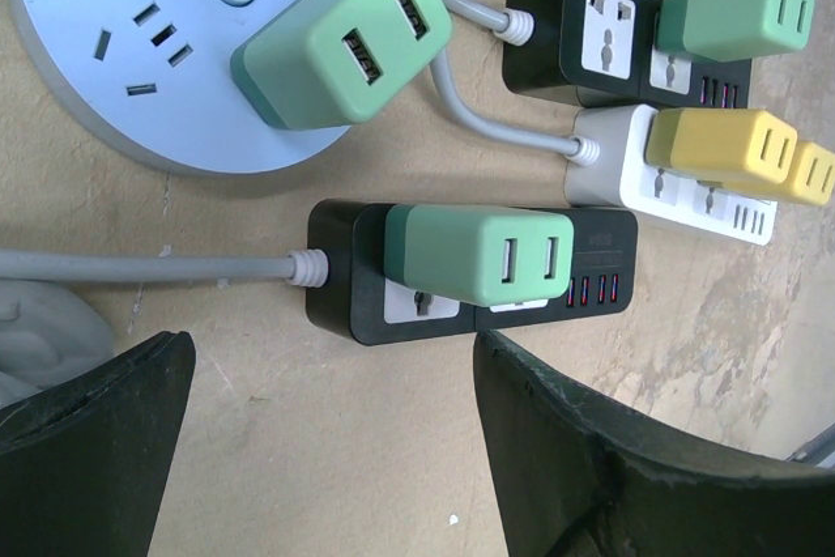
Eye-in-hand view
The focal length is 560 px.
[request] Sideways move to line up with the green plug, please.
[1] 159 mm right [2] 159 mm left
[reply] 1
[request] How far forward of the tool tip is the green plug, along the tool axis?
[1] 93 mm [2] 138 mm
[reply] 2
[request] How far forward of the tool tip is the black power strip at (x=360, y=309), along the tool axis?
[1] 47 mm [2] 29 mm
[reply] 2
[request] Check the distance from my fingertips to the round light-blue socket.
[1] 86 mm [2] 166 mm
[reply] 1
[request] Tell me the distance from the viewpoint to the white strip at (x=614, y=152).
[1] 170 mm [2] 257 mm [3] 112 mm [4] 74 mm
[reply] 2
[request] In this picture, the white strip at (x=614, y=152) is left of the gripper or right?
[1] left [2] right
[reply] 2
